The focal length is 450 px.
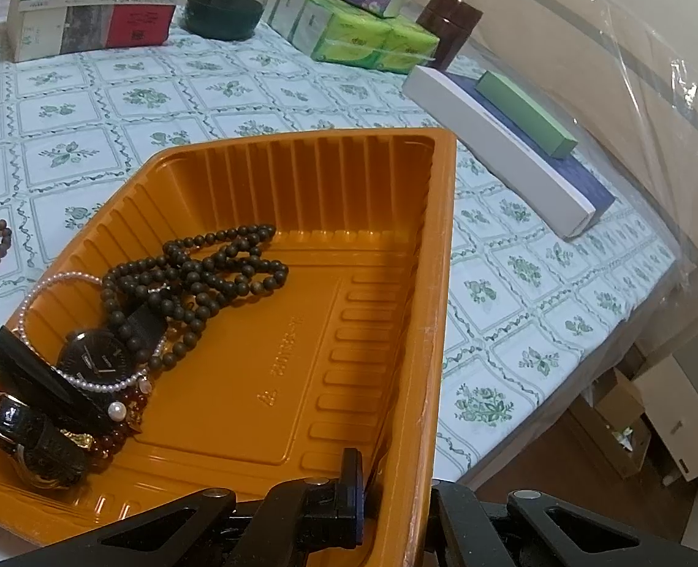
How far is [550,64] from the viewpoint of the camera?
4.600 feet

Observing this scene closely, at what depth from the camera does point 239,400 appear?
20.4 centimetres

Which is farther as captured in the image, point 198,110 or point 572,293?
point 572,293

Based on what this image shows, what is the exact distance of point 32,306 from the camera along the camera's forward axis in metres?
0.192

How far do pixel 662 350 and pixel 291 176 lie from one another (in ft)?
4.648

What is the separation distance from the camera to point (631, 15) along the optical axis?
45.94 inches

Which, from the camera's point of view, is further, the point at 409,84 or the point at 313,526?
the point at 409,84

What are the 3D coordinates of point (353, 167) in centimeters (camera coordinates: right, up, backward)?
(0.2, 7.3, -28.2)

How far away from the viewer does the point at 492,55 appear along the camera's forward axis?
151.0 centimetres

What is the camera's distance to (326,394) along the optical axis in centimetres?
20.0

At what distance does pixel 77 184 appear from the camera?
1.010ft

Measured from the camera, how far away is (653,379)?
1129 mm

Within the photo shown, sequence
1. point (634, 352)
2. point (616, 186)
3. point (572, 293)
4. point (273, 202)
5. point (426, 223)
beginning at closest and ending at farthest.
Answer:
point (426, 223), point (273, 202), point (572, 293), point (616, 186), point (634, 352)

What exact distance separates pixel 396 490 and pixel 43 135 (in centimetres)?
41.4

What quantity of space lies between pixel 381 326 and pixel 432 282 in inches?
3.45

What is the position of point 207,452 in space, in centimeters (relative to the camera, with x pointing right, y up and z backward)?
(-6.3, -7.2, -18.5)

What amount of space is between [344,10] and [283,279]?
23.43 inches

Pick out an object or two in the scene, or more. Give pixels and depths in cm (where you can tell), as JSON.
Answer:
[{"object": "dark bead necklace", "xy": [198, 277]}, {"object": "pearl bracelet", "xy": [64, 283]}, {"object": "orange plastic tray", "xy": [309, 173], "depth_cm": 28.9}]
